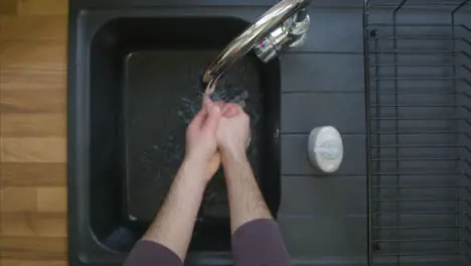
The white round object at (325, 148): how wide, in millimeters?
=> 59mm
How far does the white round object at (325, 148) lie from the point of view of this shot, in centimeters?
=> 122.2cm
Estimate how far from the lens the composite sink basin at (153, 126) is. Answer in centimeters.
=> 138.4cm
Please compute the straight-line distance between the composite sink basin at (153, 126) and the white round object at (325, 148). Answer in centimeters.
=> 35.0cm
